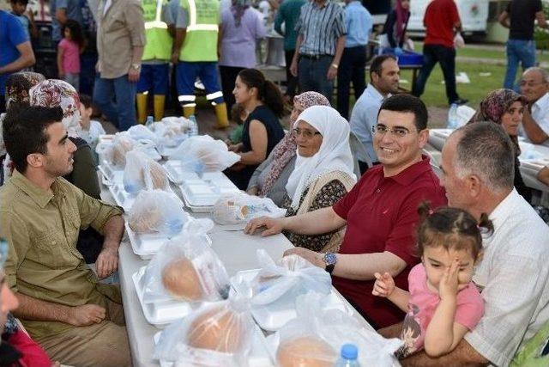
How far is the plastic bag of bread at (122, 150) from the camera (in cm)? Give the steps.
Opposite edges: (128, 136), (112, 164)
Physical size ≈ 20.3 cm
Size in pixels = sqrt((128 - 112)^2 + (164 - 136)^2) = 32 px
Focal length ≈ 630 px
Depth = focal length * physical size / size in pixels = 630 * 20.3 / 32 = 399.7 cm
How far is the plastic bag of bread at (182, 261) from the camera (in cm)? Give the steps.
Opposite edges: (146, 276), (229, 276)
Physical size ≈ 28.6 cm
Size in pixels = 229 - 146 = 83 px
Depth = focal length * physical size / size in pixels = 630 * 28.6 / 83 = 217.1 cm
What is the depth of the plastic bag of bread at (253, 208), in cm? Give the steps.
Opposite edges: (215, 222), (285, 209)
Physical size ≈ 35.1 cm
Size in pixels = sqrt((285 - 215)^2 + (222 - 209)^2) = 71 px
Depth = focal length * physical size / size in pixels = 630 * 35.1 / 71 = 311.5 cm
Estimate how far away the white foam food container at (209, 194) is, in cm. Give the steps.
Opposite edges: (184, 204), (228, 178)
Physical size ≈ 28.3 cm
Size in pixels = sqrt((228 - 184)^2 + (204 - 178)^2) = 51 px
Depth = focal length * physical size / size in pixels = 630 * 28.3 / 51 = 349.6 cm
